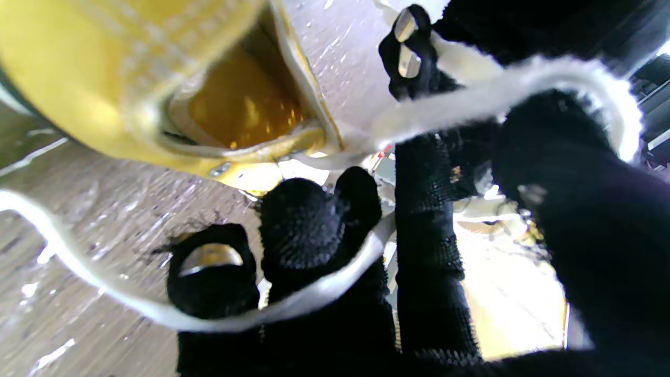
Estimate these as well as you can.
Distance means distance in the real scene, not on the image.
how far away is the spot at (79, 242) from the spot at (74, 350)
8.1 cm

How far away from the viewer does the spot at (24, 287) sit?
10.9 cm

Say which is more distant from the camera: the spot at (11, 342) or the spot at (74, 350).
the spot at (74, 350)

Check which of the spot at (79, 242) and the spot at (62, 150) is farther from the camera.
the spot at (79, 242)

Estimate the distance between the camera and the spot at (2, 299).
10.2 cm

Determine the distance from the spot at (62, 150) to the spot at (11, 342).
8.7 cm

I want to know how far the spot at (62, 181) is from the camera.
10.3 cm

